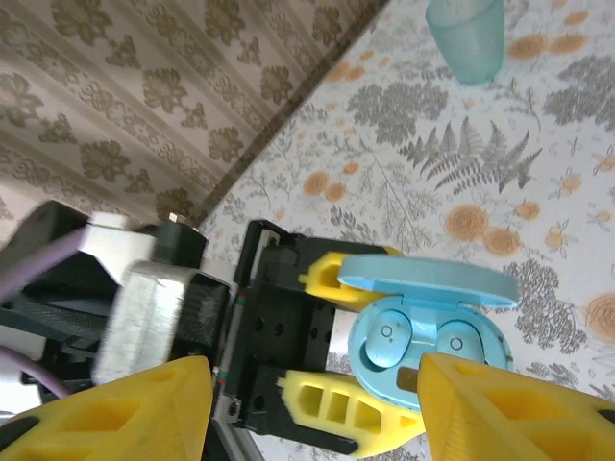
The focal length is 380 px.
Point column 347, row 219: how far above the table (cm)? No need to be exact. 0
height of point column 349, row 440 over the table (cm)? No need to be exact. 22
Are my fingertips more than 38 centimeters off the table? no
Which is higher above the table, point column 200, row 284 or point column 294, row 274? point column 200, row 284
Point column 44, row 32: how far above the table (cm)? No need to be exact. 30
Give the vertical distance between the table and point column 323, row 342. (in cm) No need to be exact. 18
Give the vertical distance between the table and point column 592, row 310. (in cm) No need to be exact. 0
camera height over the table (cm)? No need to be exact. 36
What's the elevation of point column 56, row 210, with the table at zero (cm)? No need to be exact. 30
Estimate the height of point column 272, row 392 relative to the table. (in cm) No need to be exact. 23
